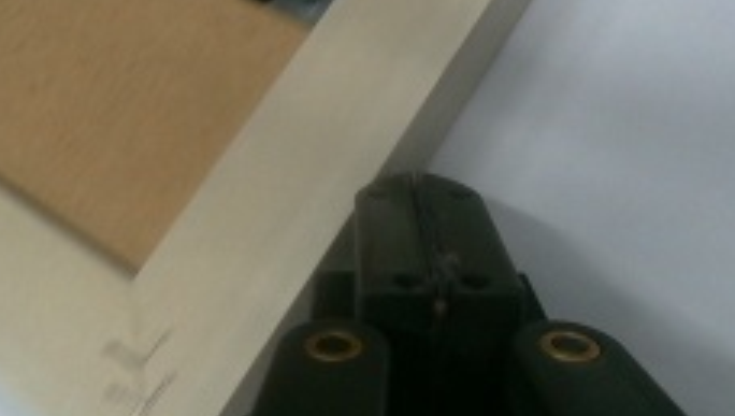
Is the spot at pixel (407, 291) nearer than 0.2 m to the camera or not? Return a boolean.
true
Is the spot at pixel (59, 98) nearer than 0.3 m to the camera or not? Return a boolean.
true
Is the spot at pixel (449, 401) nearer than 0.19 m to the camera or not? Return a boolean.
true
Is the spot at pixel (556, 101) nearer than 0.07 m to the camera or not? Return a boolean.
false
